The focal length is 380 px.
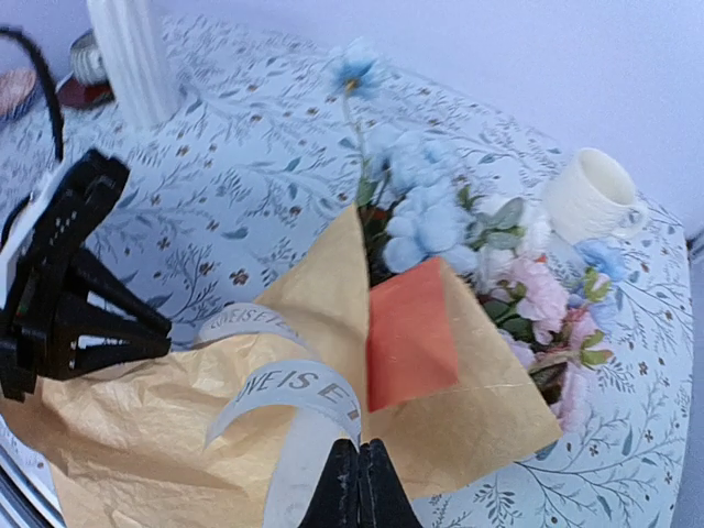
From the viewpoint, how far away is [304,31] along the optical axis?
564 millimetres

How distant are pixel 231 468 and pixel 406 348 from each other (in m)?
0.110

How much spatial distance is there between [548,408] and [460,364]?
7.5 centimetres

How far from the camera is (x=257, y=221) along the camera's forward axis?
37.2 centimetres

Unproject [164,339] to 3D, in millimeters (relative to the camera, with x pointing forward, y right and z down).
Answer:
(208, -117, 48)

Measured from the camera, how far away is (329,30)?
0.544m

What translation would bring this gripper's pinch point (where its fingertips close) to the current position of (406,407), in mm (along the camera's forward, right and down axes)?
(154, 36, 50)

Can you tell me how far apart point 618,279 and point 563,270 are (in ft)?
0.239

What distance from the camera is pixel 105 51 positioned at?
1.045ft

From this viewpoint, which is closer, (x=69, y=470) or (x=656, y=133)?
(x=69, y=470)

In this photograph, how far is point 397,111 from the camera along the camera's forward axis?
0.487 meters

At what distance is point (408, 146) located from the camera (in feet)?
1.105

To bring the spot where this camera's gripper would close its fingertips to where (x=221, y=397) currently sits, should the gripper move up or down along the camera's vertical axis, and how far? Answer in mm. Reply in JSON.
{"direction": "down", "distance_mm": 30}

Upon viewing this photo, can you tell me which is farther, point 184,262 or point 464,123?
point 464,123

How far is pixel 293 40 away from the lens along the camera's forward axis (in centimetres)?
57.4

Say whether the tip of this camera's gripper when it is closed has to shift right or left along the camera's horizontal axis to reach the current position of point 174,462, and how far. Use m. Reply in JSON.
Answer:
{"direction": "left", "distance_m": 0.106}

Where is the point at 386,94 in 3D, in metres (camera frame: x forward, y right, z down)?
(0.507, 0.048, -0.244)

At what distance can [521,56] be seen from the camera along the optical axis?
1.435 feet

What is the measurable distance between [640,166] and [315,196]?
1.643 feet

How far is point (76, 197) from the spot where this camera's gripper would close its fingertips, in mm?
140

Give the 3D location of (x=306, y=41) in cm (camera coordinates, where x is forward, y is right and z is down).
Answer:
(57.3, -8.3, -38.4)

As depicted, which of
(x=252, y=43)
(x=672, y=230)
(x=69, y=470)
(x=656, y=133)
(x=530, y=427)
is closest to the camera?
(x=69, y=470)

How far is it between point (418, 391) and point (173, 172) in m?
0.373

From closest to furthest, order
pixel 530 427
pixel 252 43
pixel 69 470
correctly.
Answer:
pixel 69 470, pixel 530 427, pixel 252 43

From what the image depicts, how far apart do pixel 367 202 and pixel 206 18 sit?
620mm

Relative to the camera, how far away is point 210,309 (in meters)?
0.320

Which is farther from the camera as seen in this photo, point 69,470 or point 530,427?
point 530,427
